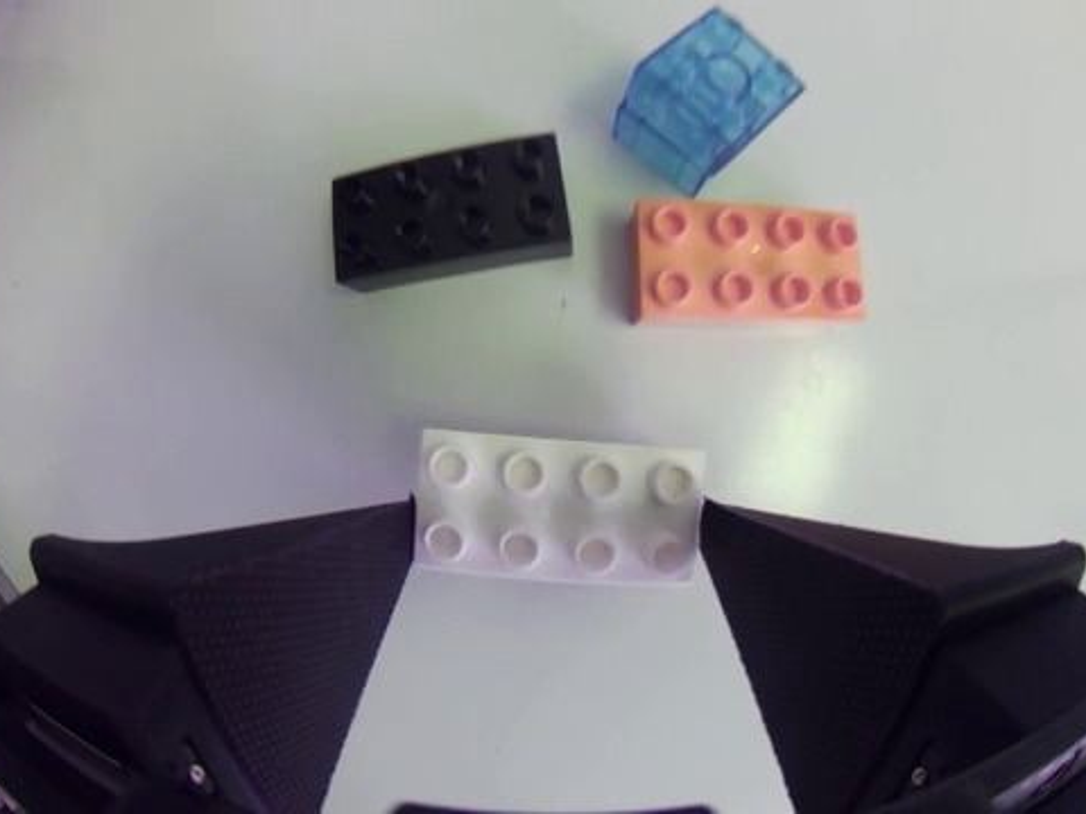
In the real scene, the black long brick at pixel (453, 211) and the orange long brick at pixel (745, 263) are separated by 74 millimeters, point to point.
Along its longest axis, the white two-by-four brick at pixel (562, 514) measures 63 millimeters.
The estimated depth of the white two-by-four brick at pixel (562, 514) from the camera is 110 millimeters.
The orange long brick at pixel (745, 263) is at a depth of 121 millimeters.
The distance from the camera to the black long brick at pixel (453, 211) is 122 millimeters.
